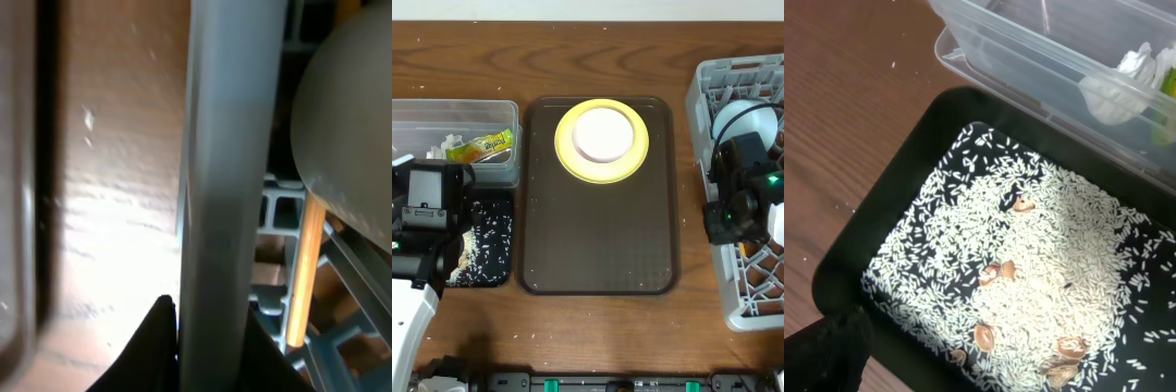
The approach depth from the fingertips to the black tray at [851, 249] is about six inches.
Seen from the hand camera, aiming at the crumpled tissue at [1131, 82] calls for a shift up.
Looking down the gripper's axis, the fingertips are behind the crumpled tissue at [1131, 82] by four inches.
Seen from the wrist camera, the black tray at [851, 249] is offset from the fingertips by five inches to the left.
